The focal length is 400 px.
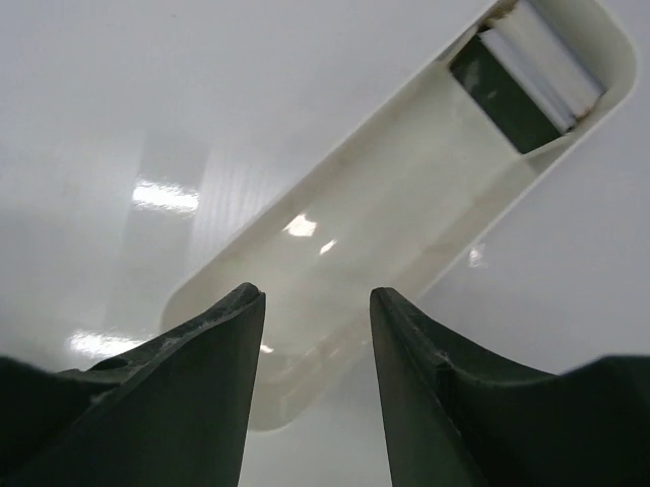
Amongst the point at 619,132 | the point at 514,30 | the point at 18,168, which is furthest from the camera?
the point at 619,132

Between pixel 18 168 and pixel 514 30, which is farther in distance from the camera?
pixel 18 168

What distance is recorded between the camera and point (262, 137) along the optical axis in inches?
12.00

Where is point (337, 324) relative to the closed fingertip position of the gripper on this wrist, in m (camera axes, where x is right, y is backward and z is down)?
(0.014, -0.156, 0.045)

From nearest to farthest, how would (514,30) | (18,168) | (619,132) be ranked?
(514,30)
(18,168)
(619,132)

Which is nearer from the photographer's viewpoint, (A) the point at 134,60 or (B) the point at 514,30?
(B) the point at 514,30

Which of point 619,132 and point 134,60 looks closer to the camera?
point 134,60

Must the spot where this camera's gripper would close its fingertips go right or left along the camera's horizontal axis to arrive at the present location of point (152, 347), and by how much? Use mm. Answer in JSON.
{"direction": "left", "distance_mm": 33}

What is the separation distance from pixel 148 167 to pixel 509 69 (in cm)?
26.4

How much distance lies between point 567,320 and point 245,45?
0.337 metres

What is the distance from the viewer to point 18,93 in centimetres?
29.2

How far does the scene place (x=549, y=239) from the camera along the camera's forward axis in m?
0.320

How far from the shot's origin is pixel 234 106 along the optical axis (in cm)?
30.4

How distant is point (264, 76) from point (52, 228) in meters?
0.195

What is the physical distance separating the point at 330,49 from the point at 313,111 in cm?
5.1

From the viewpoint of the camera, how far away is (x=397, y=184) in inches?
12.18

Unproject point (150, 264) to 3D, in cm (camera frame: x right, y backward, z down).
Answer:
(-12.8, -29.6, 1.8)

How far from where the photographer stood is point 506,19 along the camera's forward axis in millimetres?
262

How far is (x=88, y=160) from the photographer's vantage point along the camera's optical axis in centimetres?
29.5

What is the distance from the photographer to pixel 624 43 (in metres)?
0.248

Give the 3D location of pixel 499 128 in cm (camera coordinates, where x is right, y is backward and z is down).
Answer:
(13.9, -31.2, -8.8)

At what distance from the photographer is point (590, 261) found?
0.323m

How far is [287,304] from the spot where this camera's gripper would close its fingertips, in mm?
158

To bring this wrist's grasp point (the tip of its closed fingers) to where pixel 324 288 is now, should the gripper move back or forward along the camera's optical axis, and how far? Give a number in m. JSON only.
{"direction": "forward", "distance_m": 0.156}

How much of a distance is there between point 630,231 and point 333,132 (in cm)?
25.8

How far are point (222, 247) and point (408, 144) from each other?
163mm

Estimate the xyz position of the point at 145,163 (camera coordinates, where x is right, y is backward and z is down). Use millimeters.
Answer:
(-133, -298, -58)
